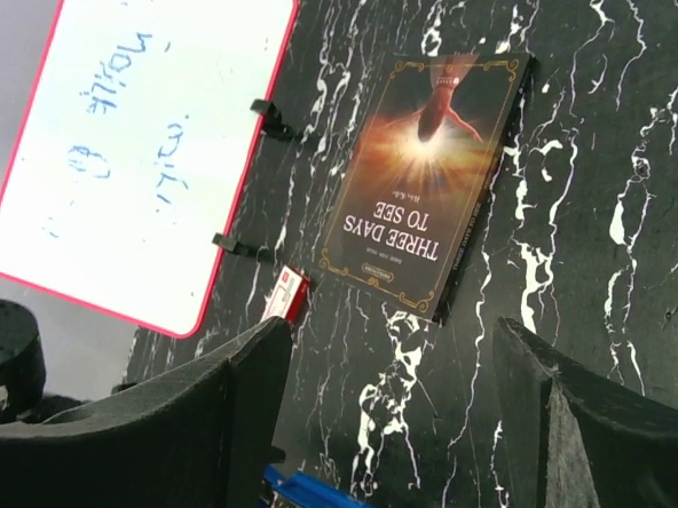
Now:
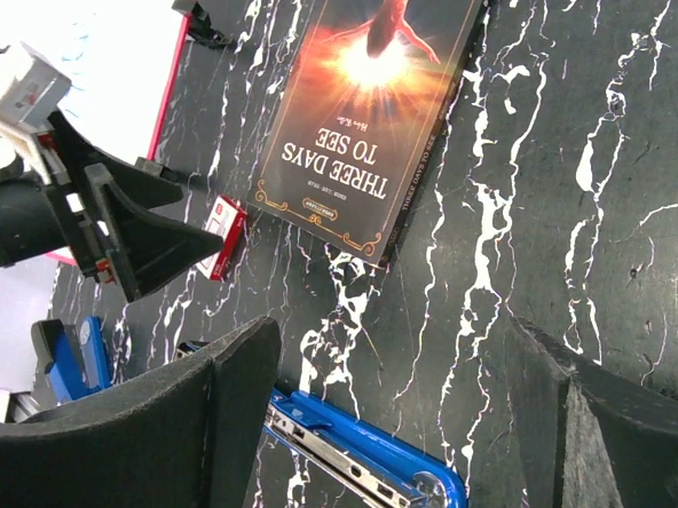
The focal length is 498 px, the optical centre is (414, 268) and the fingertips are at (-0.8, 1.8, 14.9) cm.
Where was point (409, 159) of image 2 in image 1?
[458, 224]
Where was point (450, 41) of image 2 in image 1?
[491, 123]
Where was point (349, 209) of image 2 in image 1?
[405, 271]
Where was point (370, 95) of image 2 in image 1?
[422, 171]
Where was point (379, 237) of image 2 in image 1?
[432, 295]
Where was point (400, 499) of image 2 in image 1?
out of view
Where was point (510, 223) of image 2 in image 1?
[551, 277]
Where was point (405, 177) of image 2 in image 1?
[455, 241]
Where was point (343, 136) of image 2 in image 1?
[397, 208]
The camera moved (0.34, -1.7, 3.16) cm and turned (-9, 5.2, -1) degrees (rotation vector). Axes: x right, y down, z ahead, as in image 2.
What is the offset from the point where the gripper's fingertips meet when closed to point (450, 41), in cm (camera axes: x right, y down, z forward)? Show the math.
Match in image 1: (491, 123)
Lens distortion: small
Without the rotation = (491, 123) rotated by (9, -5.2, 1) degrees = (452, 36)
Disparity in y = 36 - 41 = -5 px, too small to triangulate
Depth ≈ 31.6 cm
Right of the camera = (x - centre x) × depth / focal length = (450 - 414) × 31.6 / 498 = 2.3 cm
Down from the camera = (y - centre y) × depth / focal length = (41 - 268) × 31.6 / 498 = -14.4 cm
Offset = (right, down, depth) - fingertips = (2.3, -14.4, 31.6) - (-0.8, 1.8, 14.9) = (3.1, -16.2, 16.7) cm
Between the fingers? no
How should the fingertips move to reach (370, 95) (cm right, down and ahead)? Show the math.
Match in image 1: (422, 171)
Lens distortion: small
Without the rotation = (422, 171) rotated by (9, -5.2, 1) degrees = (378, 86)
Disparity in y = 86 - 95 = -9 px, too small to triangulate
Depth ≈ 35.1 cm
Right of the camera = (x - centre x) × depth / focal length = (370 - 414) × 35.1 / 498 = -3.1 cm
Down from the camera = (y - centre y) × depth / focal length = (95 - 268) × 35.1 / 498 = -12.2 cm
Offset = (right, down, depth) - fingertips = (-3.1, -12.2, 35.1) - (-0.8, 1.8, 14.9) = (-2.3, -14.0, 20.2) cm
Between the fingers? no
